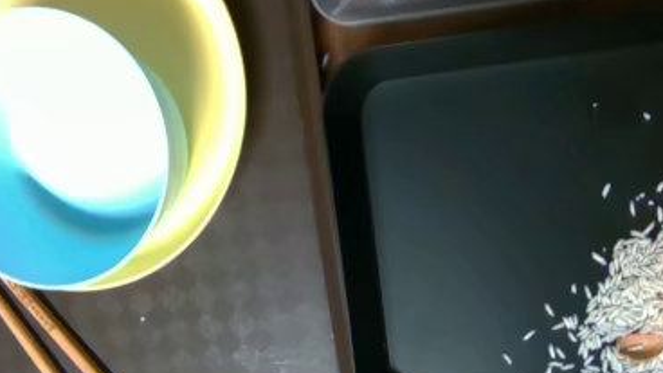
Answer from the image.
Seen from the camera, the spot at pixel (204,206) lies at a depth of 283 millimeters.
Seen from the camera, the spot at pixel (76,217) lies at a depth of 303 millimeters.
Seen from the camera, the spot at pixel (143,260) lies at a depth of 289 millimeters.
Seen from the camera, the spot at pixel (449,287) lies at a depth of 274 millimeters.
